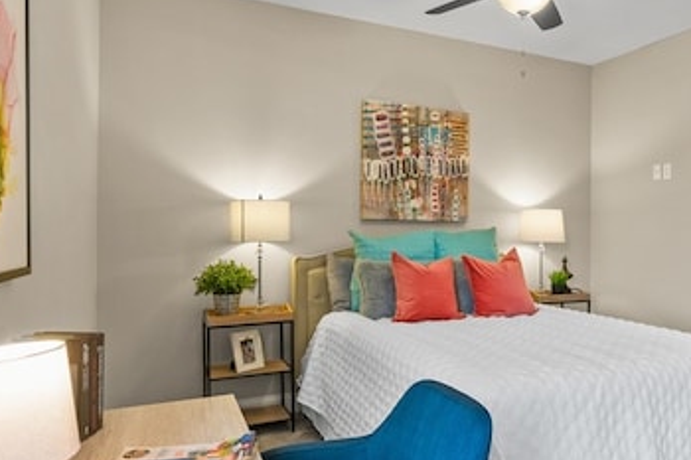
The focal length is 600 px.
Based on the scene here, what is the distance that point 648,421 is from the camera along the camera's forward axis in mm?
2037

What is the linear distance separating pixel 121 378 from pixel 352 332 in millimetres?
1506

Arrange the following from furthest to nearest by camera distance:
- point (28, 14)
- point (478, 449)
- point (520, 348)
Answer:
point (520, 348)
point (28, 14)
point (478, 449)

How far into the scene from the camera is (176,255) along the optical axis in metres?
3.87

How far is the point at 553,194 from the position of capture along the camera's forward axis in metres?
4.75

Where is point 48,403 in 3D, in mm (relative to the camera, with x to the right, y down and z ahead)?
(-435, 262, 1007)

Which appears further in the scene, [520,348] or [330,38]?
[330,38]

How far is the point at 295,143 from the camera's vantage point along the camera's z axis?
4.08m

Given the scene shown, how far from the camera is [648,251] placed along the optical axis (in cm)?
425

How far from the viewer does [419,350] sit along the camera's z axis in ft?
8.31

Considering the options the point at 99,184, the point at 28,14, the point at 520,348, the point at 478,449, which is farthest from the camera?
the point at 99,184

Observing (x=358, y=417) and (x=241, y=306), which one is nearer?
(x=358, y=417)

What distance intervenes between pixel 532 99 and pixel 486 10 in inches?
43.7

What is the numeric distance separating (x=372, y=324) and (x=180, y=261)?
1336 mm

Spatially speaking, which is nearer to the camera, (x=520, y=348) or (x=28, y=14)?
(x=28, y=14)

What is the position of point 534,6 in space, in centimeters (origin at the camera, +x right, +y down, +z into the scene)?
(85, -101, 257)

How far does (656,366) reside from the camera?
2.12 meters

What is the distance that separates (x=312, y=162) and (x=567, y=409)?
102 inches

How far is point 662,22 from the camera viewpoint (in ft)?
12.4

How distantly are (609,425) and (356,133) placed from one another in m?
2.75

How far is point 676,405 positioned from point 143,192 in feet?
10.2

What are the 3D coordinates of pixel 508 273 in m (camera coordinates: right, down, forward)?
(0.99, 0.26, 3.48)

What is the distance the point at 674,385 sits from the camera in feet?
6.88
